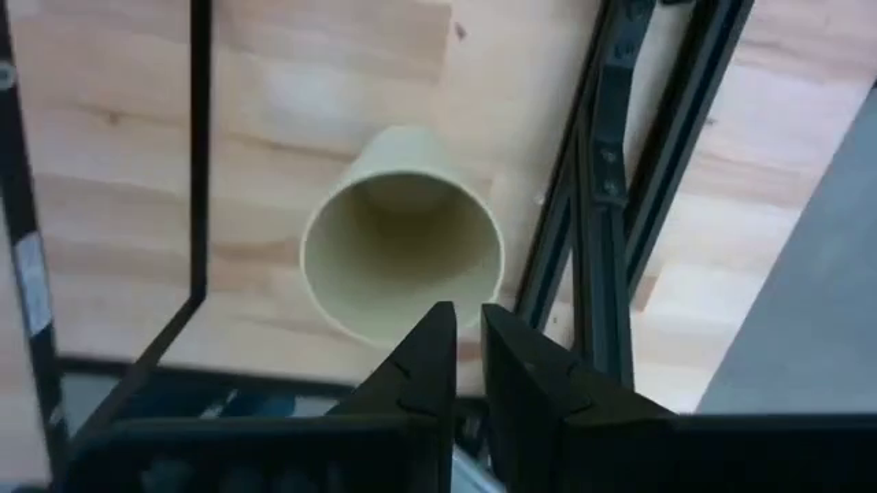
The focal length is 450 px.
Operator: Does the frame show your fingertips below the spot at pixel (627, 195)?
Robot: Yes.
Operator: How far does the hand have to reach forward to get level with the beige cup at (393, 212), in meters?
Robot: Looks like 0.188m.
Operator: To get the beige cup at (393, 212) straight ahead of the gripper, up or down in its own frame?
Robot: Move down.
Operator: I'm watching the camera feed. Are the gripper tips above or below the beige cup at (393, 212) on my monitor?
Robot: In the image, the gripper tips are below the beige cup at (393, 212).
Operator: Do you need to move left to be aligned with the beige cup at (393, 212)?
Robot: yes
